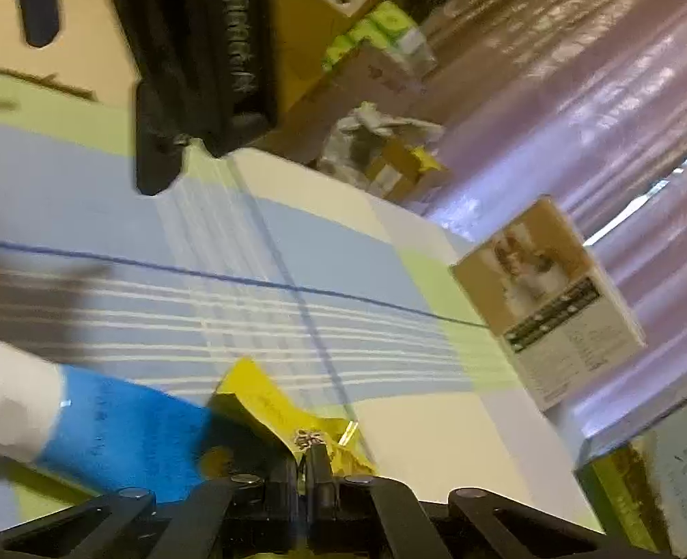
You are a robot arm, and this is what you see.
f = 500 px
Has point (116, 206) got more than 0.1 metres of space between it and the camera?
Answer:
yes
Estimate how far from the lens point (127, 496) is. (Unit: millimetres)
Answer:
The depth is 81 millimetres.
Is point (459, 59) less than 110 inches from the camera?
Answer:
yes
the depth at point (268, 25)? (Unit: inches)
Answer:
It's 4.0 inches away.
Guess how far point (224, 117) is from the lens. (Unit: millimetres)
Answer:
It's about 110 millimetres away.
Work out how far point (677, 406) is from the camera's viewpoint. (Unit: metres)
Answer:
Roughly 0.402 metres.
